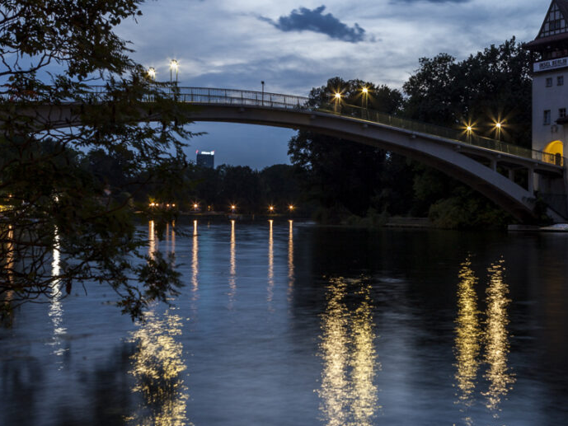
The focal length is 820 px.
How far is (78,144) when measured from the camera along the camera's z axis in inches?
290

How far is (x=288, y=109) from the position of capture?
58.5 m

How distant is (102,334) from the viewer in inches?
475

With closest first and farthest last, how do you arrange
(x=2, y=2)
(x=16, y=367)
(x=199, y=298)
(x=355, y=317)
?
(x=2, y=2), (x=16, y=367), (x=355, y=317), (x=199, y=298)

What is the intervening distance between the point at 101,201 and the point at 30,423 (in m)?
2.13

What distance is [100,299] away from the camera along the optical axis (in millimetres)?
16694

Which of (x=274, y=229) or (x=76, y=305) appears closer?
(x=76, y=305)

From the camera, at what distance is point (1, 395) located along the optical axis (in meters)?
8.33

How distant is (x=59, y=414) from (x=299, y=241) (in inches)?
1535

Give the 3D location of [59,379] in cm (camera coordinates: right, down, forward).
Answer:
(-239, 178, 900)

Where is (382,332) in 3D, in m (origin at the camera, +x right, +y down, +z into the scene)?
(1.45, 1.75, 11.89)

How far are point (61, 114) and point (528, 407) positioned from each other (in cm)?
519

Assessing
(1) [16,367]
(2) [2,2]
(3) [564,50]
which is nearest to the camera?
(2) [2,2]

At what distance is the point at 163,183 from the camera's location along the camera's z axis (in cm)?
800

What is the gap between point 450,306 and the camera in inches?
592

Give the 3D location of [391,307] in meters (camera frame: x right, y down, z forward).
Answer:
(1.97, 1.74, 14.91)

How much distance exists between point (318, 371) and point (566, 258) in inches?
899

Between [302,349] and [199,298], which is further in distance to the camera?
[199,298]

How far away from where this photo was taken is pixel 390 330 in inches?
475

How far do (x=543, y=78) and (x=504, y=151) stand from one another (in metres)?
9.78

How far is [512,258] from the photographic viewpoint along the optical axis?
29777mm

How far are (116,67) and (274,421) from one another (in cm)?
343
